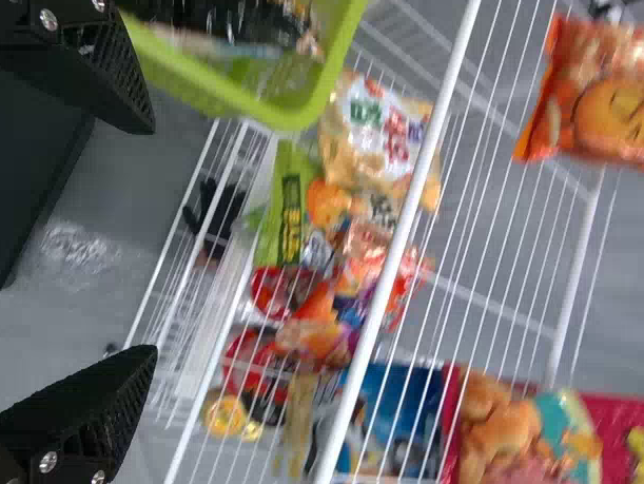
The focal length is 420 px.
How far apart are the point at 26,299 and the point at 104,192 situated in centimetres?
32.8

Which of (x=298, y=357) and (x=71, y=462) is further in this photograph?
(x=298, y=357)

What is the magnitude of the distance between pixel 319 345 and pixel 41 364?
891 mm

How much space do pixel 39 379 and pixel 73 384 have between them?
1.169 metres

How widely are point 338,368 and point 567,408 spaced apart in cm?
29.5

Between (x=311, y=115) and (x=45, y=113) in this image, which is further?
(x=45, y=113)

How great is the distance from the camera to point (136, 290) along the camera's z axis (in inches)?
44.83

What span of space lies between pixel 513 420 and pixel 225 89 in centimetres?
33.8

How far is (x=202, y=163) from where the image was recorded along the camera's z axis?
3.858 feet

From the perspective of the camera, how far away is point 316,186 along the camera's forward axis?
0.538 meters

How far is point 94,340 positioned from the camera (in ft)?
3.621

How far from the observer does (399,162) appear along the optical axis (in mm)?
561

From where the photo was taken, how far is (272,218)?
1.763 ft

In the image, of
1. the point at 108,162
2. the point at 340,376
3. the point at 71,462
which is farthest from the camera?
the point at 108,162

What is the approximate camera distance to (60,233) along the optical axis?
3.443 ft

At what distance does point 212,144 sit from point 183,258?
1.089 ft

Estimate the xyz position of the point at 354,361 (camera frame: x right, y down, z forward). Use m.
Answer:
(0.024, 0.088, 0.307)

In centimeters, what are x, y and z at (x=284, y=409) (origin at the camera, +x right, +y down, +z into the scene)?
(-5.4, 23.8, 58.9)

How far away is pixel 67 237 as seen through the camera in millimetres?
1058

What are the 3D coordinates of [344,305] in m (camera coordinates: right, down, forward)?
(0.029, 0.083, 0.546)

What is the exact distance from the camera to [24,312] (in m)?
1.032

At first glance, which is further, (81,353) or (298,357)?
(81,353)

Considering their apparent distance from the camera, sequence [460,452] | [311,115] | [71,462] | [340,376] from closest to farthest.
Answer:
1. [71,462]
2. [311,115]
3. [460,452]
4. [340,376]
